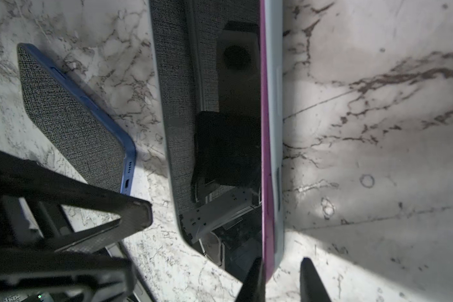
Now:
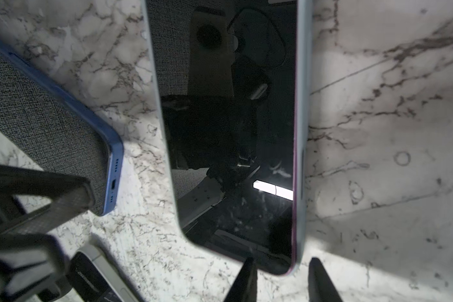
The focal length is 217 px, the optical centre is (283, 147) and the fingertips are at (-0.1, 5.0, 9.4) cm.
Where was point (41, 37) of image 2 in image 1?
[76, 55]
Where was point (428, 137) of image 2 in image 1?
[389, 163]
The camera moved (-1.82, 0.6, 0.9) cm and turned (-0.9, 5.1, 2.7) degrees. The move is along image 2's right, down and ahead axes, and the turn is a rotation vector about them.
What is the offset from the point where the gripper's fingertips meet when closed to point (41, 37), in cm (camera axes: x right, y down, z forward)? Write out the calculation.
Same point in image 1: (76, 55)
Lens distortion: small
Without the rotation = (76, 55) rotated by (0.9, -5.1, -2.7) degrees = (29, 53)
Parallax in y = 53 − 37 = 16 px
Pixels from centre = 53 − 147 = -94 px
Depth = (focal length × move down − pixels from centre × move ahead) / parallax = (217 × 0.6 − (-94) × 0.9) / 16 = (130.2 − (-84.6)) / 16 = 214.8 / 16 = 13.4 cm
Right of the camera ≈ -15.0 cm
Down from the camera ≈ -6.4 cm
From the fingertips = (right, down, depth) − fingertips = (-15.0, -6.4, 13.4) − (-0.1, 5.0, 9.4) = (-14.9, -11.4, 4.0) cm
Would closing now pinch that exact spot? no
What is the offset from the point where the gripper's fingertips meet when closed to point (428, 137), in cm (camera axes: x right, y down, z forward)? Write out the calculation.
Same point in image 1: (389, 163)
Lens distortion: small
Without the rotation = (389, 163) rotated by (0.9, -5.1, -2.7) degrees = (366, 155)
Parallax in x = 366 − 428 = -62 px
Pixels from centre = 366 − 283 = 83 px
Depth = (focal length × move right − pixels from centre × move ahead) / parallax = (217 × (-1.82) − 83 × 0.9) / (-62) = (-394.94 − 74.7) / (-62) = -469.64 / (-62) = 7.6 cm
Right of the camera = (x − centre x) × depth / focal length = (428 − 283) × 7.6 / 217 = 5.1 cm
Down from the camera = (y − centre y) × depth / focal length = (137 − 147) × 7.6 / 217 = -0.4 cm
From the fingertips = (right, down, depth) − fingertips = (5.1, -0.4, 7.6) − (-0.1, 5.0, 9.4) = (5.2, -5.4, -1.8) cm
Would closing now pinch that exact spot? no
